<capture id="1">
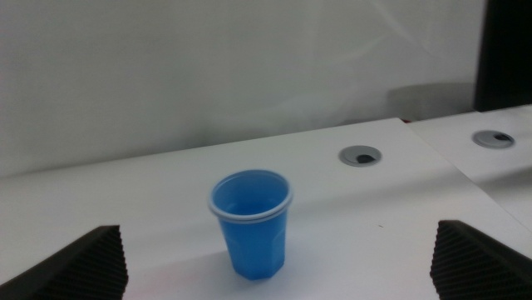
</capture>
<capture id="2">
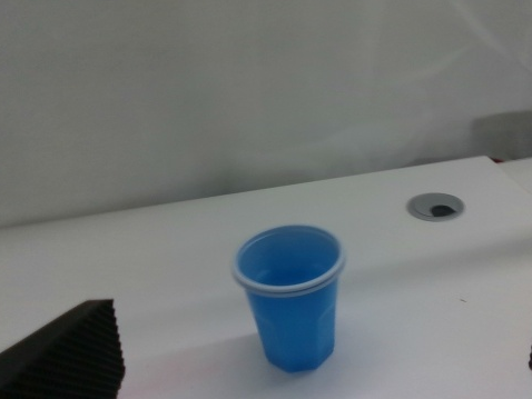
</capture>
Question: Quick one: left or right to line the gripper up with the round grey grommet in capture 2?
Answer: Right

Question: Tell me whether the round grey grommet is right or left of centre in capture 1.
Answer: Right

